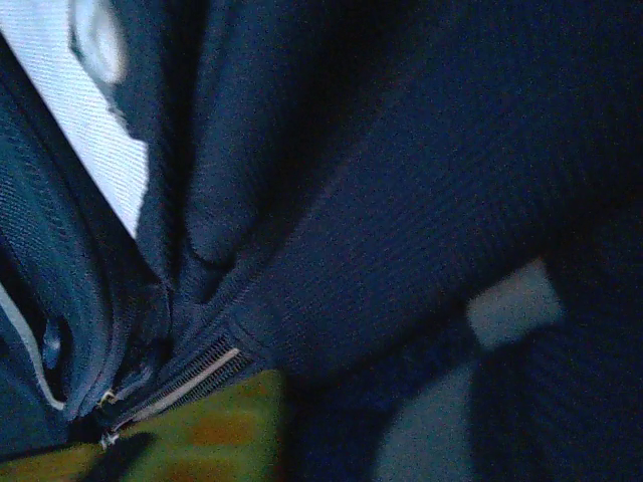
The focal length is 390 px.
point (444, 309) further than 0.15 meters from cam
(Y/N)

N

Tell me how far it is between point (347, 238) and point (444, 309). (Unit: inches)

Approximately 0.8 inches.

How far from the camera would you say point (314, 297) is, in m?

0.081 meters.

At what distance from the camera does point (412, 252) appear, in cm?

Close to 6.7 centimeters.

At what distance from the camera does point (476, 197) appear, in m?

Depth: 0.059 meters.

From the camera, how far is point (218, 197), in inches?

Somewhere near 3.0 inches.

